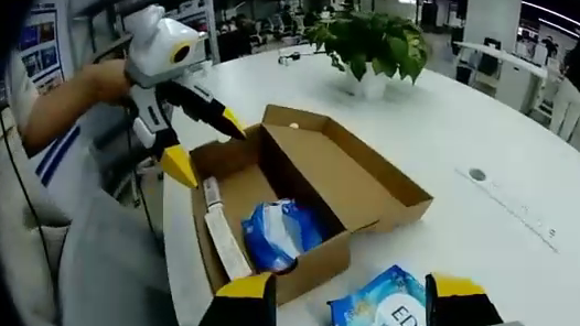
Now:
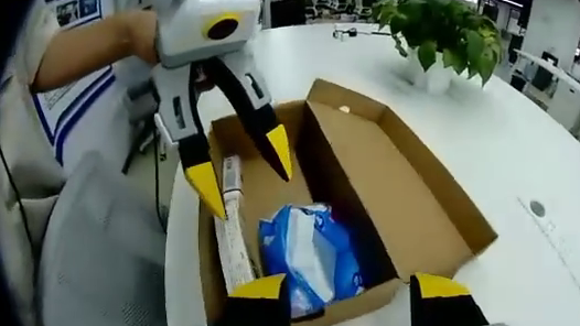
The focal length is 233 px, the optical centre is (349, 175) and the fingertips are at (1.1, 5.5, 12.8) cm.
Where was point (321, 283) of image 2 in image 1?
[293, 249]
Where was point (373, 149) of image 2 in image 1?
[321, 152]
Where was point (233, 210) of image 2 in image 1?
[218, 214]
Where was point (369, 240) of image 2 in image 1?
[323, 212]
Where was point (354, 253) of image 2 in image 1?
[314, 226]
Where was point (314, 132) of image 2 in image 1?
[272, 147]
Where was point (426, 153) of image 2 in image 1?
[365, 149]
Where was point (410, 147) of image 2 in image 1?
[352, 146]
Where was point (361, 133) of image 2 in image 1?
[309, 142]
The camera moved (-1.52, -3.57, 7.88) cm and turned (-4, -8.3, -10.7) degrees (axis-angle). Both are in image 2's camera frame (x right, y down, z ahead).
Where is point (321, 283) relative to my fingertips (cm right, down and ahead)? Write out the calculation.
Match in image 1: (293, 249)
Lens distortion: too large to triangulate
Depth ≈ 18.4 cm
Right of the camera ≈ -2.4 cm
Down from the camera ≈ 9.3 cm
From the fingertips = (right, down, depth) − fingertips = (-2.4, 9.3, 18.4) − (1.1, 5.5, 12.8) = (-3.5, 3.8, 5.6) cm
Between the fingers? no
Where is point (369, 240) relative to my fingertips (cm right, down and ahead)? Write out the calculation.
Match in image 1: (323, 212)
Lens distortion: small
Corrected for the turn = (323, 212) rotated by (4, 8.3, 10.7) degrees = (352, 193)
Shift in y = 193 − 240 = -47 px
Pixels from centre = 193 − 175 = 18 px
Depth = (focal length × move down − pixels from centre × move ahead) / shift = (233 × (-3.57) − 18 × 7.88) / (-47) = (-831.81 − 141.84) / (-47) = -973.65 / (-47) = 20.7 cm
Right of the camera ≈ 1.9 cm
Down from the camera ≈ 6.0 cm
From the fingertips = (right, down, depth) − fingertips = (1.9, 6.0, 20.7) − (1.1, 5.5, 12.8) = (0.8, 0.5, 7.9) cm
Between the fingers? no
